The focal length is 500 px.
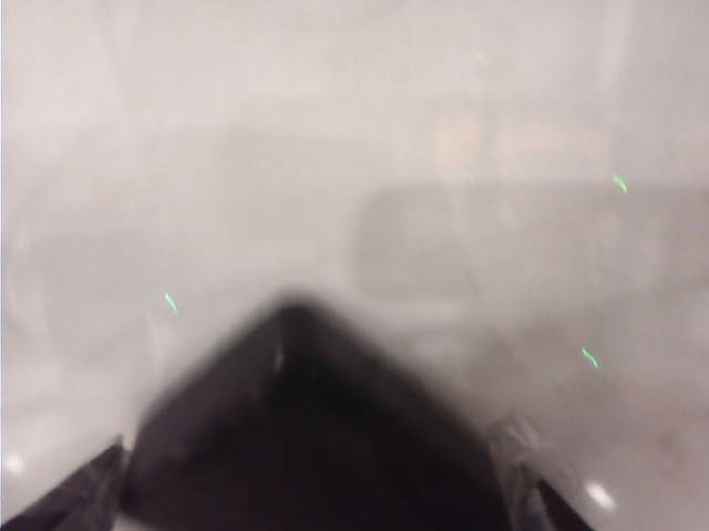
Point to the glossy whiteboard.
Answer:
(367, 144)

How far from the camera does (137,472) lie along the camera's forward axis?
3.62 inches

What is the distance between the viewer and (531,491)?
3.37 inches

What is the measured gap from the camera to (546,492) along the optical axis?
0.283 ft
